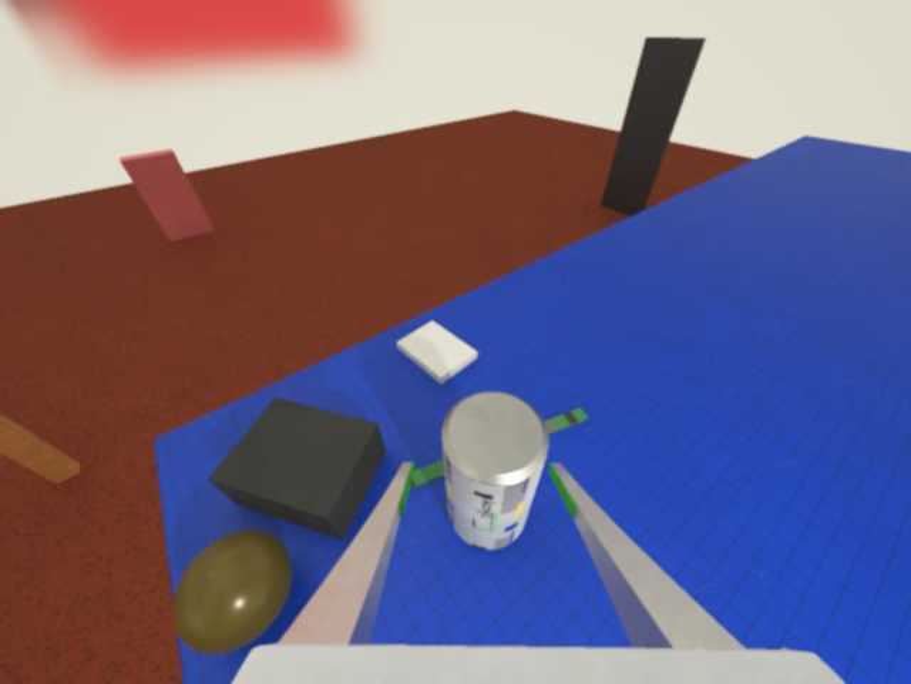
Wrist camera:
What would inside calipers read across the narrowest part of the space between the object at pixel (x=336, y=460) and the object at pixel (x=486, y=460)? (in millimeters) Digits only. 72
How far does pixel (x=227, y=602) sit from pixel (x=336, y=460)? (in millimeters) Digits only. 102
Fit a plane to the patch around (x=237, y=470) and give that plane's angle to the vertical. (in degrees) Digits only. 90
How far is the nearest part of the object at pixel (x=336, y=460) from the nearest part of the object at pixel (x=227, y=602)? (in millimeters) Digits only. 18
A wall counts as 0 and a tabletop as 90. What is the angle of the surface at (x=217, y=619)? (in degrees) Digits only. 47
